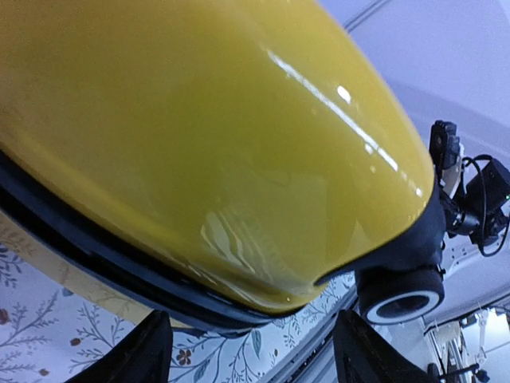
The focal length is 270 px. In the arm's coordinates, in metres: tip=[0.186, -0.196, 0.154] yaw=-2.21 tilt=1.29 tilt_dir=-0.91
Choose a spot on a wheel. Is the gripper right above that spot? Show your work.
Wheel: pixel (394, 297)
Where the gripper would land: (122, 345)
Error right in the picture ≈ 0.075 m
Error up in the picture ≈ 0.017 m
Picture right, in the arm's axes = (cos(yaw), sin(yaw)) = (cos(-2.21), sin(-2.21)) = (-0.597, -0.803)
Picture up, in the arm's axes = (-sin(yaw), cos(yaw)) = (0.803, -0.597)
Move = error right × picture right + error up × picture up = 0.075 × (-0.597, -0.803) + 0.017 × (0.803, -0.597) = (-0.031, -0.070) m
New position = tip + move = (0.186, -0.196) + (-0.031, -0.070) = (0.155, -0.266) m
Length of the move = √((-0.031)² + (-0.070)²) = 0.077 m
Lined up (within 0.02 m)? 0.077 ≥ 0.02, so no
